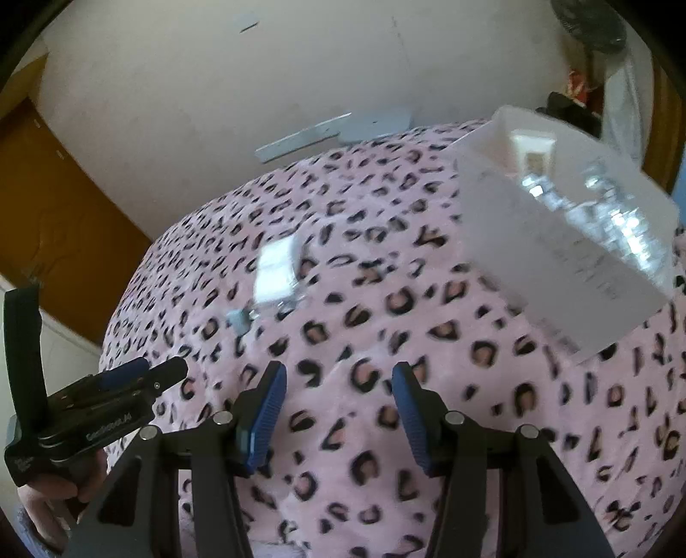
Q: Using depth, how far is the spot at pixel (237, 133) from the spot at pixel (248, 356) (inches)? Use a full sentence.
A: The actual distance between the spot at pixel (237, 133) and the spot at pixel (248, 356) is close to 46.8 in.
Q: Using depth, how far is the spot at pixel (519, 343) from the spot at pixel (308, 305) (inches)? Use a full sentence.
A: The actual distance between the spot at pixel (519, 343) and the spot at pixel (308, 305) is close to 9.9 in.
Q: Using depth, how far is the spot at pixel (187, 336) from the spot at pixel (180, 99) (inches)? Use a full sentence.
A: The actual distance between the spot at pixel (187, 336) and the spot at pixel (180, 99) is close to 47.4 in.
Q: camera to the spot at pixel (180, 99) distance pls
Report lengths in inches. Use a full sentence.
A: The spot at pixel (180, 99) is at a depth of 32.4 in.
Q: Estimate depth: the spot at pixel (519, 343). Report lengths in inches. Use a full sentence.
A: The spot at pixel (519, 343) lies at roughly 8.6 in from the camera.
